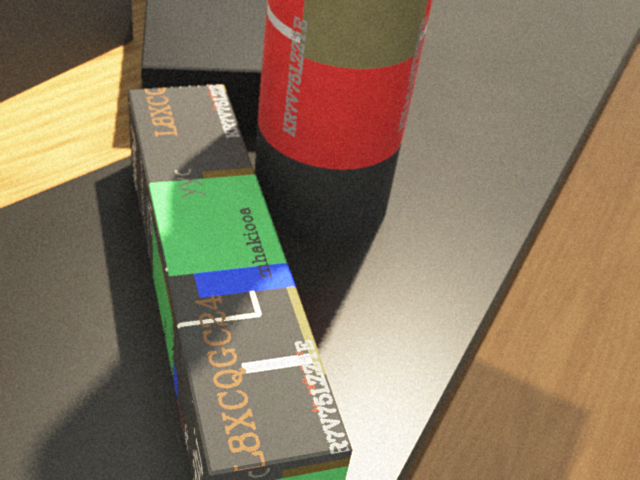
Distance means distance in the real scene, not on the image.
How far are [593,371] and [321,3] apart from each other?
131.1cm

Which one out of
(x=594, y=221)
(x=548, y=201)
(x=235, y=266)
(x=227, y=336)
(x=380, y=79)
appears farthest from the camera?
(x=594, y=221)

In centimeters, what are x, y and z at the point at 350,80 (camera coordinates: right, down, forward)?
(1.1, -5.7, 30.5)

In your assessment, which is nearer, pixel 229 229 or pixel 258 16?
pixel 229 229

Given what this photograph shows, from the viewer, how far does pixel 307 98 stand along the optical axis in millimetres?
314

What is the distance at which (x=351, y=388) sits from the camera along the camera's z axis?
30.5 centimetres

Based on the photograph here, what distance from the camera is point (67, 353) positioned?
0.302m

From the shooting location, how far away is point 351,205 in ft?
1.138

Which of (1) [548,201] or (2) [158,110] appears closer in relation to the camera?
(2) [158,110]

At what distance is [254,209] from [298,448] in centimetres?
10.1

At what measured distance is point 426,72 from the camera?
472mm

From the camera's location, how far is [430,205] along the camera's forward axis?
1.267 feet

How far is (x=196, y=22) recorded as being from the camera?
41.0 centimetres

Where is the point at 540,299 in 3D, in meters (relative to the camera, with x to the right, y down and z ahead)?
(0.408, 0.110, 1.590)

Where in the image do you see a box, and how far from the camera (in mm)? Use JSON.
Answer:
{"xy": [228, 298], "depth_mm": 276}

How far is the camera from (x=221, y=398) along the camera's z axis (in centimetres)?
24.7

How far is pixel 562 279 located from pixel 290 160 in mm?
1390

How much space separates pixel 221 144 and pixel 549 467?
112.5 cm
